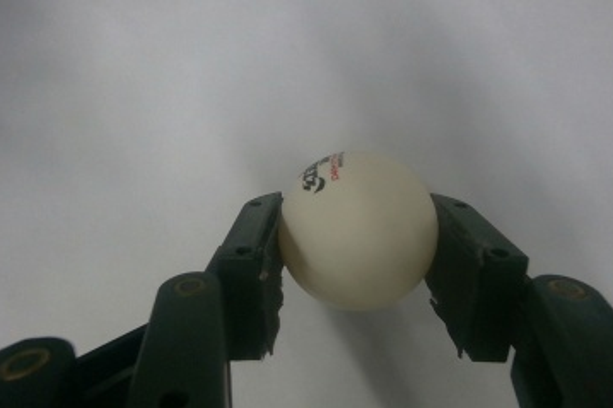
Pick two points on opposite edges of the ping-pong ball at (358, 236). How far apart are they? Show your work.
Actual span: about 3.0 cm
Endpoints: (358, 152), (358, 309)
Span in the image = 309 - 152 = 157 px
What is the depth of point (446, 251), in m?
0.081
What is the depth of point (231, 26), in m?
0.144
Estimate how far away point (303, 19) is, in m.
0.144
